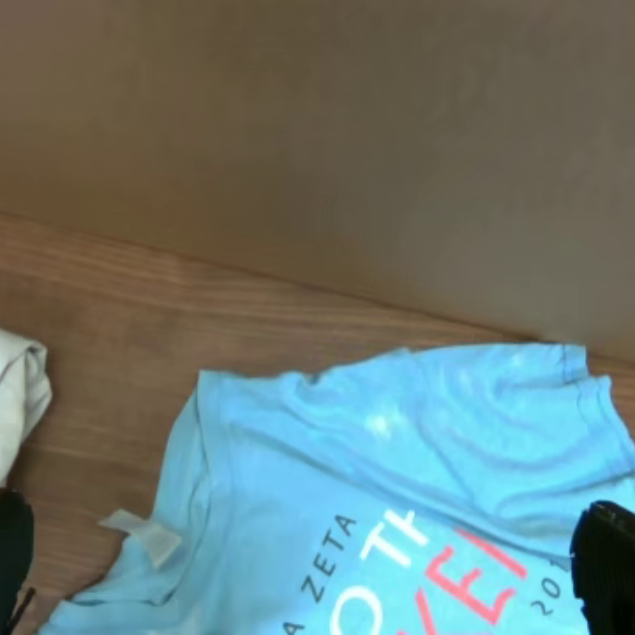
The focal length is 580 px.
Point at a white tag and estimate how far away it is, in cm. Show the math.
Pixel: (157, 538)
Edge pixels: (117, 512), (169, 553)
Apparent span = √((169 − 117)² + (553 − 512)²) = 66 px
Actual span ≈ 4.5 cm
Distance = focal length × actual span ÷ apparent span = 580 × 4.5 ÷ 66 = 39.5 cm
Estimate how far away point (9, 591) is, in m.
0.090
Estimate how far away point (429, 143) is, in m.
0.269
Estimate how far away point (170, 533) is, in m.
0.374
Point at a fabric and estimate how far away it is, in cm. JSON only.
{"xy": [381, 484], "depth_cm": 40.8}
